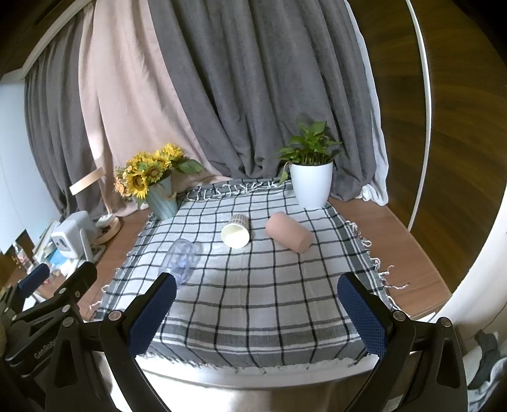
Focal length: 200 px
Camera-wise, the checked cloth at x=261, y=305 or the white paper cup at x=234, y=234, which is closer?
Going with the checked cloth.
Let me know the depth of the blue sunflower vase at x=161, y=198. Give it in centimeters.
Depth: 64.7 cm.
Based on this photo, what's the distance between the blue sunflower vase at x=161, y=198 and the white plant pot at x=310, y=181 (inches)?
20.3 in
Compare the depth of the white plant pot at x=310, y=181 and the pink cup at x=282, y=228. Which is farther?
I think the white plant pot.
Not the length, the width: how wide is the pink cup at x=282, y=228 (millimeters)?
The pink cup at x=282, y=228: about 66 mm.
